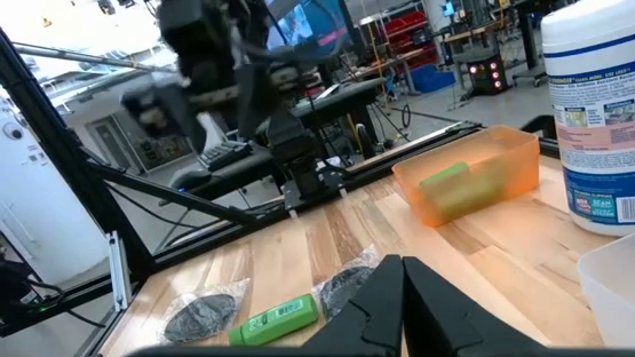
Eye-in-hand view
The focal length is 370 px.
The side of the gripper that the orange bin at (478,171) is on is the right.
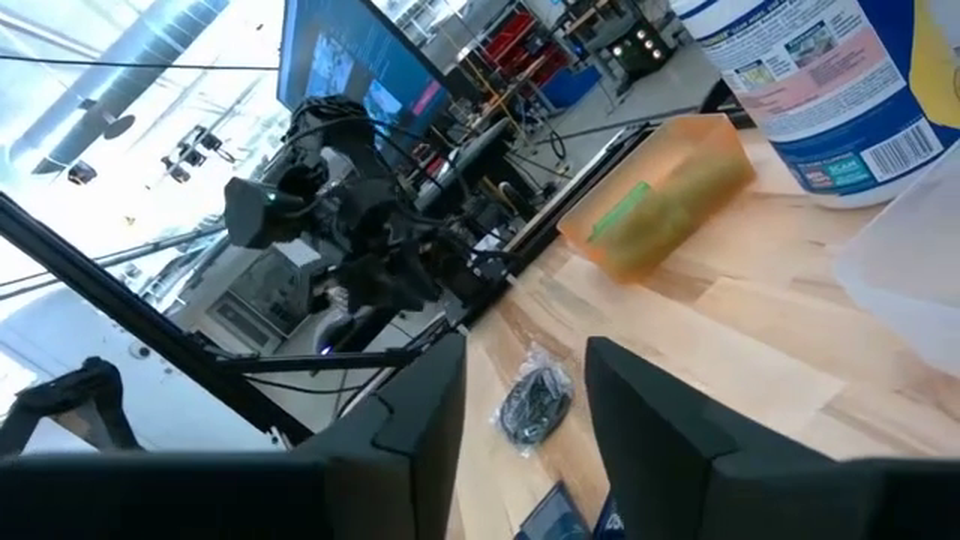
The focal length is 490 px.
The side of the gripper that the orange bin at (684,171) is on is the right.
